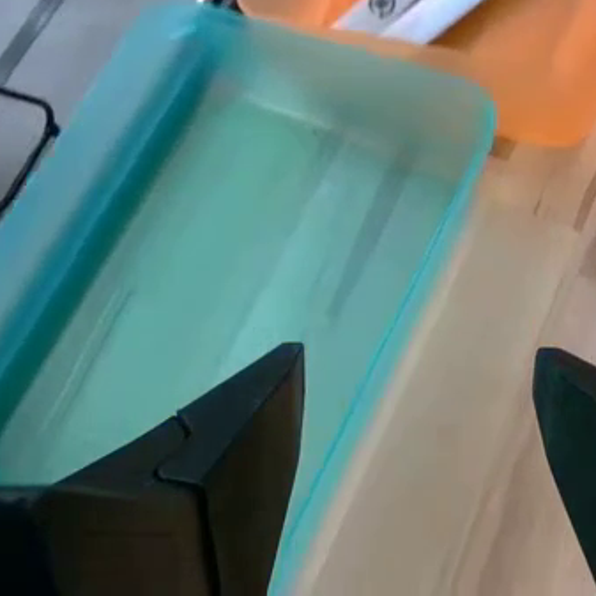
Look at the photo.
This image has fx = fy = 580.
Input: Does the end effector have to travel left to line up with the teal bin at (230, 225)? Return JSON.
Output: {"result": true}
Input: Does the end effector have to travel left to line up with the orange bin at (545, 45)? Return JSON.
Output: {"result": false}
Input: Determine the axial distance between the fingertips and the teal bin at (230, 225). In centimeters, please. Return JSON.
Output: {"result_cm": 20.9}
